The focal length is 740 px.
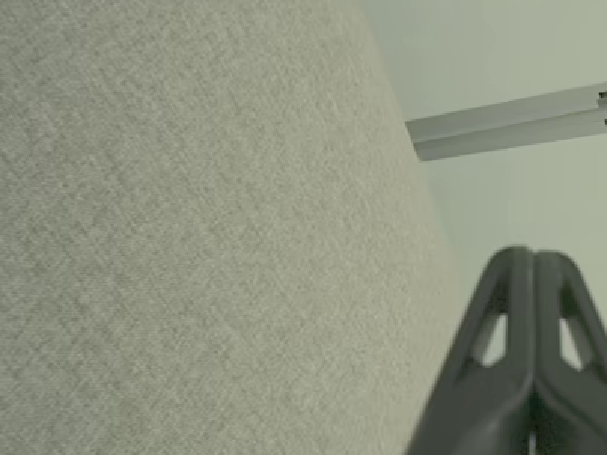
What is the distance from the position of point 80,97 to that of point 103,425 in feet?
0.279

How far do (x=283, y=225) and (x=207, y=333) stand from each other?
0.196 feet

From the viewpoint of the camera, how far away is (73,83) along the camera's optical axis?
21.0 cm

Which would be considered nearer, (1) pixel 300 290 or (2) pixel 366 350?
(1) pixel 300 290

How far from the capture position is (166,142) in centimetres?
23.6

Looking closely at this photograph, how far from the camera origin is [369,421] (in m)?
0.324

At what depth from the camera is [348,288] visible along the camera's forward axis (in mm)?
324

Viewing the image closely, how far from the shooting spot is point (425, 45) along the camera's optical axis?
2.436ft

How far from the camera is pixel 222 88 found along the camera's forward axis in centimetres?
26.4

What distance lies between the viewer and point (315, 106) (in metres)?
0.322

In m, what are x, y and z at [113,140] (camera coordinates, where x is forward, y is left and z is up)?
(0.219, 0.049, 0.024)

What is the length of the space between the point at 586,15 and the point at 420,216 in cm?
38.2

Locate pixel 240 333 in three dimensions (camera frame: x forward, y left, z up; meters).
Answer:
(0.255, 0.020, -0.035)

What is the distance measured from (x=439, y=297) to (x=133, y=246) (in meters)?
0.243

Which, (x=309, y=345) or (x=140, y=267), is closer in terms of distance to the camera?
(x=140, y=267)

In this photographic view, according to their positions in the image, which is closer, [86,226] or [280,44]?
[86,226]

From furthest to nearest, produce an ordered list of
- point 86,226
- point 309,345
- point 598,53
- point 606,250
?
point 606,250
point 598,53
point 309,345
point 86,226

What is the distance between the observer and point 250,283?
26.4 cm

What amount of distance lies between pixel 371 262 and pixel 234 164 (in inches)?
4.15

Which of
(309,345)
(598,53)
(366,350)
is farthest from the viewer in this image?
(598,53)

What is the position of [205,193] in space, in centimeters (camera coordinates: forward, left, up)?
(24.9, 2.9, 1.1)

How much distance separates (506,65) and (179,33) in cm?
54.8

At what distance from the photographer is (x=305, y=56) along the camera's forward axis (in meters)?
0.322
